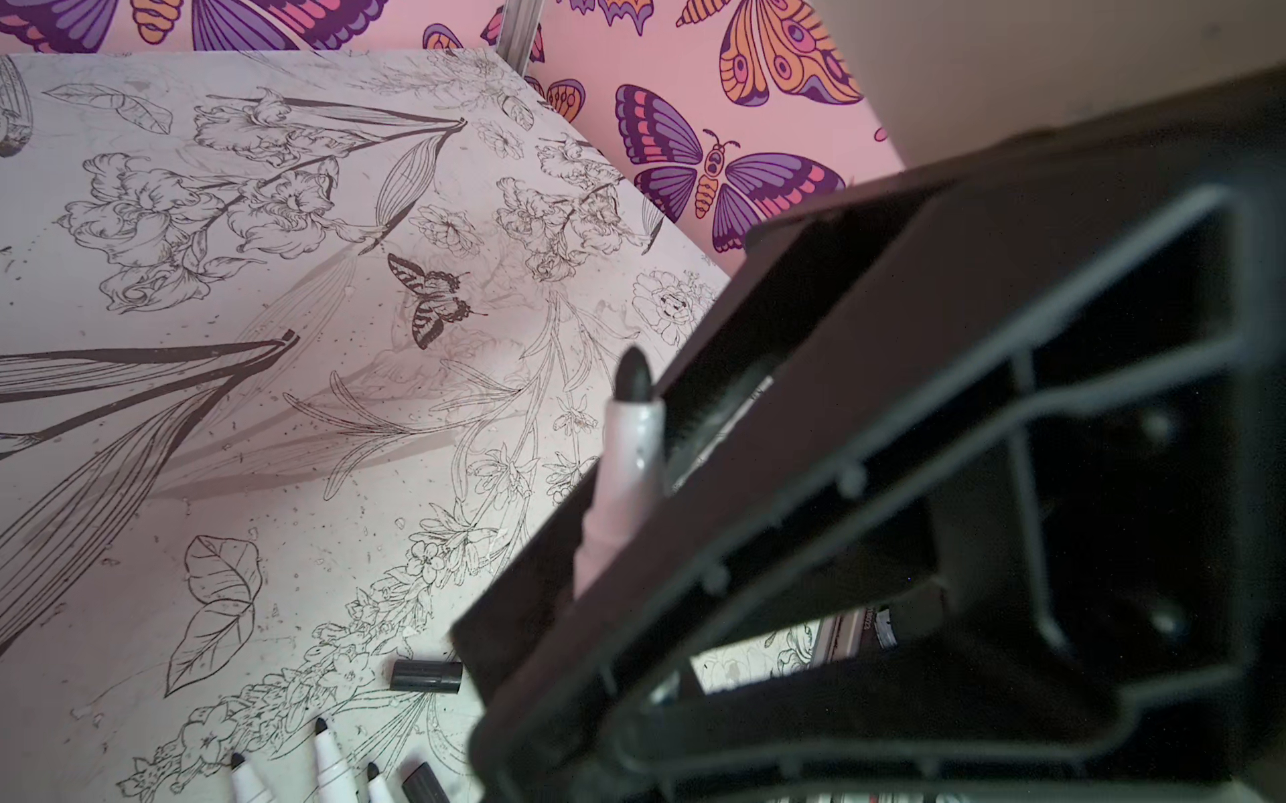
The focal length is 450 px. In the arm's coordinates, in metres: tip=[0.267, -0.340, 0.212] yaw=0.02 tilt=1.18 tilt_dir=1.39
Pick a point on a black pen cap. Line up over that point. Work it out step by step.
Black pen cap: at (417, 676)
Where the gripper would land: (450, 729)
Offset right in the picture ≈ -0.023 m
Offset up in the picture ≈ 0.020 m
Picture right, in the arm's axes = (cos(yaw), sin(yaw)) = (cos(0.02), sin(0.02)) = (1.000, 0.020)
Picture up, in the arm's axes = (-sin(yaw), cos(yaw)) = (-0.020, 1.000)
Move = offset right × picture right + offset up × picture up = -0.023 × (1.000, 0.020) + 0.020 × (-0.020, 1.000) = (-0.023, 0.020) m
Goal = tip + move = (0.267, -0.340) + (-0.023, 0.020) = (0.244, -0.320) m
Distance to move = √((-0.023)² + 0.020²) = 0.030 m
Lined up already (within 0.02 m)? 0.030 ≥ 0.02, so no
